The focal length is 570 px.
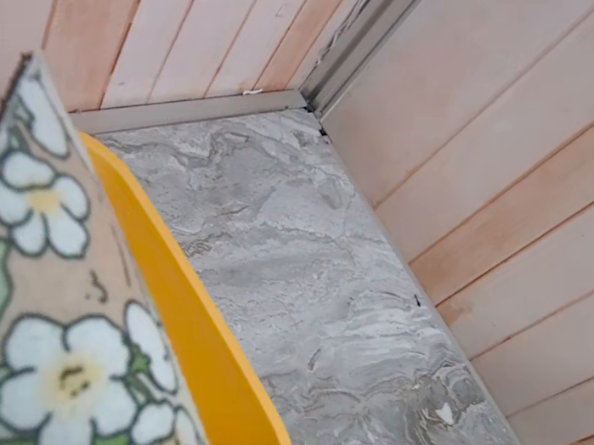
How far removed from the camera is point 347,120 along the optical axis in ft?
2.246

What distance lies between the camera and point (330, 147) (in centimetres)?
60.6

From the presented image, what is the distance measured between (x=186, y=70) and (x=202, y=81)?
1.27 inches

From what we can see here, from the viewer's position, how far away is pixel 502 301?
24.39 inches

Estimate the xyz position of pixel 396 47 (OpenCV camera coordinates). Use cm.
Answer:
(9.7, -16.2, 63.6)

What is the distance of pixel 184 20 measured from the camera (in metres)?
0.462

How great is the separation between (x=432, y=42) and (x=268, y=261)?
0.949ft

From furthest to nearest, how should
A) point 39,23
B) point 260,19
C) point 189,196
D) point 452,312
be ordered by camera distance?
point 452,312, point 260,19, point 189,196, point 39,23

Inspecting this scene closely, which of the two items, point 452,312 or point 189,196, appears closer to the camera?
point 189,196

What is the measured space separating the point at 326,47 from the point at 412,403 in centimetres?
35.8

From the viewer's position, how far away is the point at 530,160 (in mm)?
583

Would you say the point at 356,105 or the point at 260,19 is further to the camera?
the point at 356,105

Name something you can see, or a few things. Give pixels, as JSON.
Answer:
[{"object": "white-flower coaster", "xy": [75, 370]}]

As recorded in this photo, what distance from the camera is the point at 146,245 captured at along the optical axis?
314 mm

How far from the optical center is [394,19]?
2.026 feet

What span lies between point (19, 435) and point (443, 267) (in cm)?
61.8

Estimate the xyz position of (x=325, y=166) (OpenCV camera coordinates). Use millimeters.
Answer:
(25, -47, 582)

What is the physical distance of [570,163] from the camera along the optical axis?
22.20 inches
